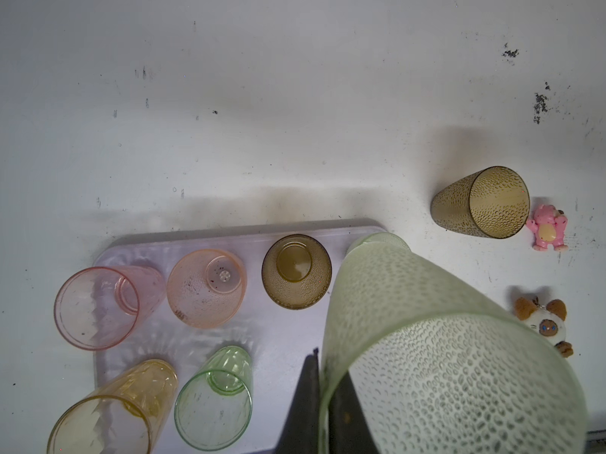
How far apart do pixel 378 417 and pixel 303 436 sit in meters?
0.068

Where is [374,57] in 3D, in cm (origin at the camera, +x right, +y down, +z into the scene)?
(10.6, -23.2, 36.2)

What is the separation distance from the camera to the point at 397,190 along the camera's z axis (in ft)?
1.183

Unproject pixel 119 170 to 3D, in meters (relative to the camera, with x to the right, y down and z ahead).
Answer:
(-0.229, -0.067, 0.340)

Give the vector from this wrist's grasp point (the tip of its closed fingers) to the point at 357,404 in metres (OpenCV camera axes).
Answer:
(0.009, -0.003, -0.024)

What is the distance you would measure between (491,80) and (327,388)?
490 mm

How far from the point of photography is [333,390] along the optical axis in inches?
2.83

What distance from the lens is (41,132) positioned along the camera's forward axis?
33.6 cm

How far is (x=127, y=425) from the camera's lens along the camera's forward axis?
0.334 meters

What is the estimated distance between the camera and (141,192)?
341 millimetres

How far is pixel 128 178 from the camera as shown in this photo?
34.0 cm

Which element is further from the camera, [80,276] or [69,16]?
[69,16]

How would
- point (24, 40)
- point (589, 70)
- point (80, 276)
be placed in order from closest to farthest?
1. point (80, 276)
2. point (24, 40)
3. point (589, 70)

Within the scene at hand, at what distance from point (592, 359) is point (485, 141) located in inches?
14.44

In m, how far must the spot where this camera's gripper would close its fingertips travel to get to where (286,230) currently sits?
0.260

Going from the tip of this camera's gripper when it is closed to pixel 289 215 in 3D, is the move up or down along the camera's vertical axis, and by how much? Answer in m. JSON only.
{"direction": "up", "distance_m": 0.064}

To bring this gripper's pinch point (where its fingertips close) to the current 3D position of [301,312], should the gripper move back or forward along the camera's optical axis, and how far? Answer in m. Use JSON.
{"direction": "forward", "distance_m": 0.252}

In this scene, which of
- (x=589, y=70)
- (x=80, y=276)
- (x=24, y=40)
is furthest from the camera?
(x=589, y=70)

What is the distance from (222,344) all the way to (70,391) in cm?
18.0

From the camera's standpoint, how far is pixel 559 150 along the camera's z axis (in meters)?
0.378

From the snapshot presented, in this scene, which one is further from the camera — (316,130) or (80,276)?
(316,130)

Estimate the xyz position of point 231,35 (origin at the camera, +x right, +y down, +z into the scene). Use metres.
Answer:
(-0.095, -0.244, 0.351)

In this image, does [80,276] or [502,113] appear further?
[502,113]

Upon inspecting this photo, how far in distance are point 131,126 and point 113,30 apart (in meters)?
0.118

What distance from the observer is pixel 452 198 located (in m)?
0.297

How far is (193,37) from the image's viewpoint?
0.348m

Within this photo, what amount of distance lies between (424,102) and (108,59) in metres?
0.429
